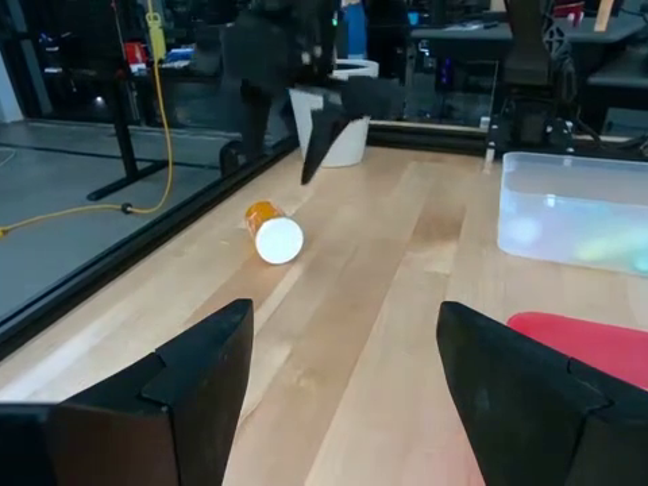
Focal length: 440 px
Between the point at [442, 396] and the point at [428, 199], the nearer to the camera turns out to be the point at [442, 396].
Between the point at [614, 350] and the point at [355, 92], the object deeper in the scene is the point at [355, 92].
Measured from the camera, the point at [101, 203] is 247.3 cm away.
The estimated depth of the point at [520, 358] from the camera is 7.5 cm.
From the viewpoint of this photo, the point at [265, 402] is 27.4 cm away.
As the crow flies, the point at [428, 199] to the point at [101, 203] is 239.0 cm.
